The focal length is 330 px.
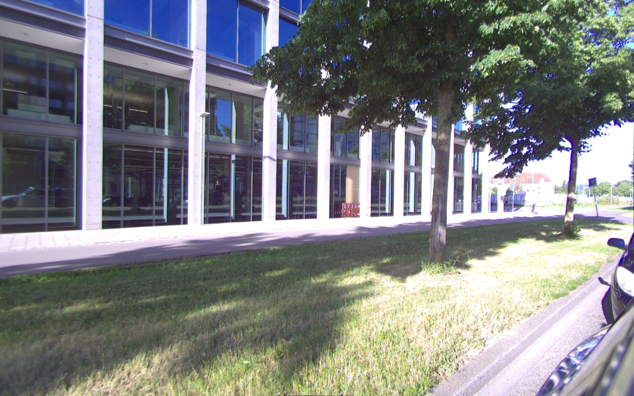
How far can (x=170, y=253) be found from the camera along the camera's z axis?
26.0 feet

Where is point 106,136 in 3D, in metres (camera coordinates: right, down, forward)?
(-8.43, -2.27, 13.38)

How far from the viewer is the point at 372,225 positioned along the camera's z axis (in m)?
15.5

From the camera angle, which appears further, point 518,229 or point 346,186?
point 346,186

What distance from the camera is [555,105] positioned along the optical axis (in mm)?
11368

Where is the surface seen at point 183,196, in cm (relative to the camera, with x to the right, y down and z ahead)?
(-616, 10, 1558)

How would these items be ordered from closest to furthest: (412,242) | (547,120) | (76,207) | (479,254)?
1. (479,254)
2. (412,242)
3. (547,120)
4. (76,207)

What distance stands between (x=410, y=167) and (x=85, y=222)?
22861 millimetres

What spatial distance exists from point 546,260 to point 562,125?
961cm

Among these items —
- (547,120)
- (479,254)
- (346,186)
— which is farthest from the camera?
(346,186)

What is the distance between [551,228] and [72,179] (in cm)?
2068

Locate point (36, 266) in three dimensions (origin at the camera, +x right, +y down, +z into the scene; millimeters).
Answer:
(-5427, 1362, 6450)

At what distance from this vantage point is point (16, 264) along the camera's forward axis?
651 cm

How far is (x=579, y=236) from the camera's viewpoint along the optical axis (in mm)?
12343

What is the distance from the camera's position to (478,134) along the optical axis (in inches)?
556

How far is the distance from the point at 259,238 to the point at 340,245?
2814 mm

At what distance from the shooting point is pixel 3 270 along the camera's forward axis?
20.1ft

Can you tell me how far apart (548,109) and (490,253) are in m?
8.06

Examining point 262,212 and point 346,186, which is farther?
point 346,186

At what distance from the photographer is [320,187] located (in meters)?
18.9

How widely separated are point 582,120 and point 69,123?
19661 mm

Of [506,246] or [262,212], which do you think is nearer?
[506,246]

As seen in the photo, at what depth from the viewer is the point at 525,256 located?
7.81m
